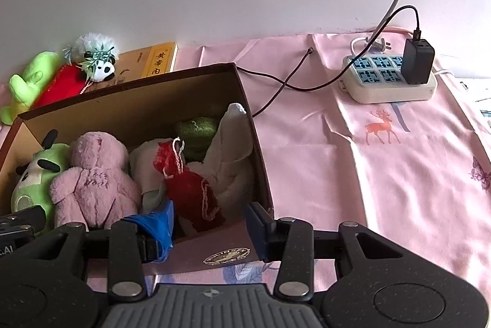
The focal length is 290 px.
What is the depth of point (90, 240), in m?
0.081
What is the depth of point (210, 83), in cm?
34.8
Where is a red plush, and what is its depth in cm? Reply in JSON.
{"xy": [192, 195], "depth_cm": 24.7}
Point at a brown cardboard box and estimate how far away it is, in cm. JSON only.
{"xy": [139, 111], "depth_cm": 36.7}
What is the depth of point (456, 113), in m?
0.342
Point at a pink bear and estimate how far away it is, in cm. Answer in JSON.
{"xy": [94, 194], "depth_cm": 25.0}
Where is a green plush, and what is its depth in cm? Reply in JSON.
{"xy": [48, 162], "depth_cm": 26.9}
